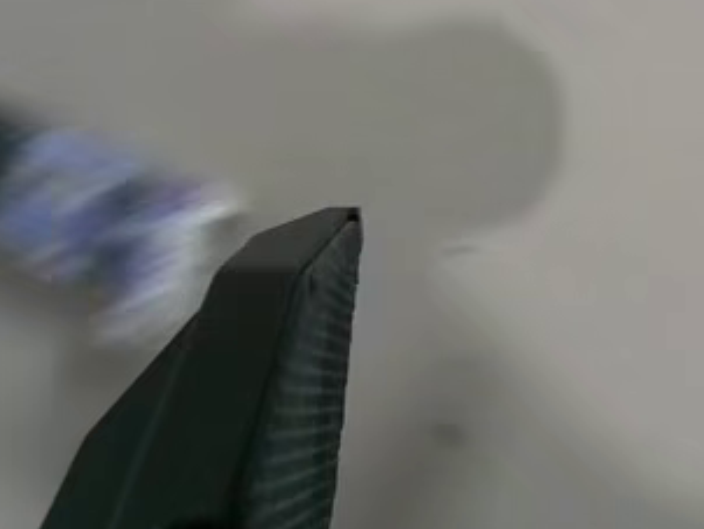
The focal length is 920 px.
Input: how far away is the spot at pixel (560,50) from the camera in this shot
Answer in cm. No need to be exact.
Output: 15 cm
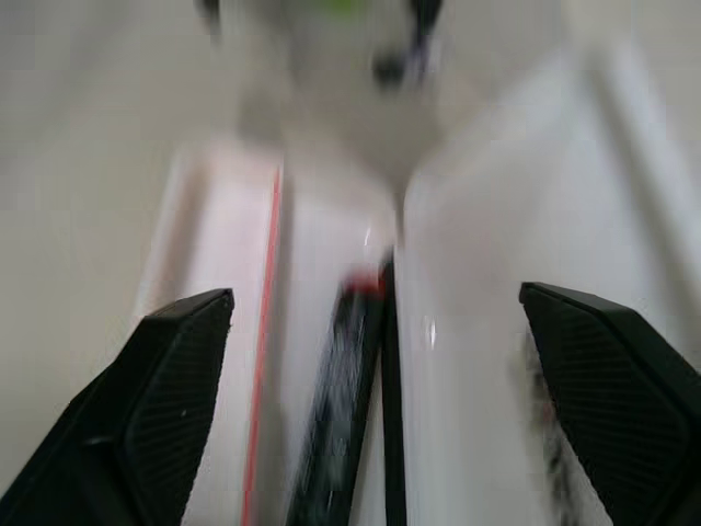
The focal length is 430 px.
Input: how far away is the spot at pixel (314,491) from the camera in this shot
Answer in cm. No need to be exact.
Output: 15 cm
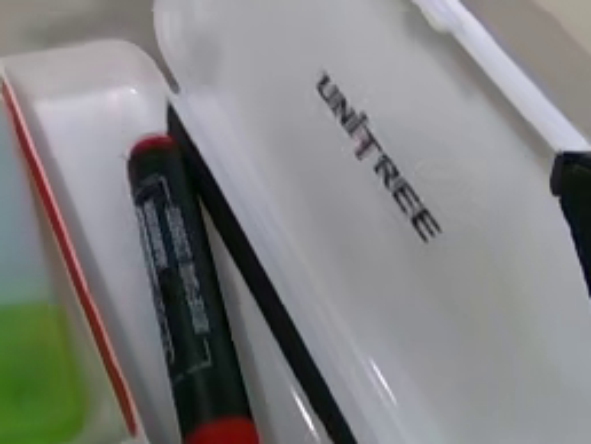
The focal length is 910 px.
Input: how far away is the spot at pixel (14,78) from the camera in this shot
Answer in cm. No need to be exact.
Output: 29 cm
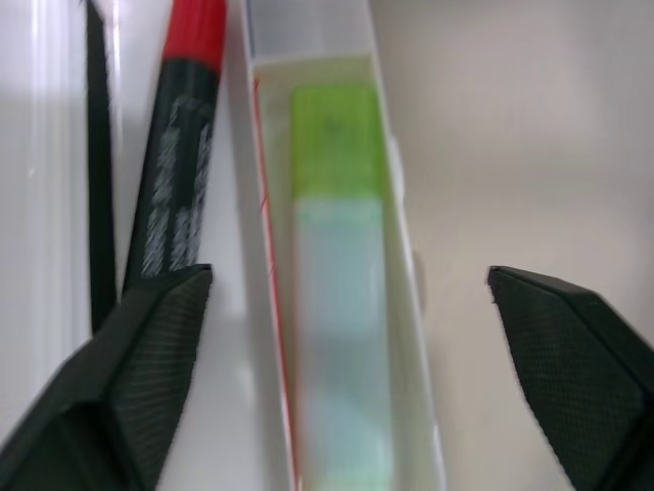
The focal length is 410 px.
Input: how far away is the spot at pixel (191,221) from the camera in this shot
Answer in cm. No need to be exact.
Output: 11 cm
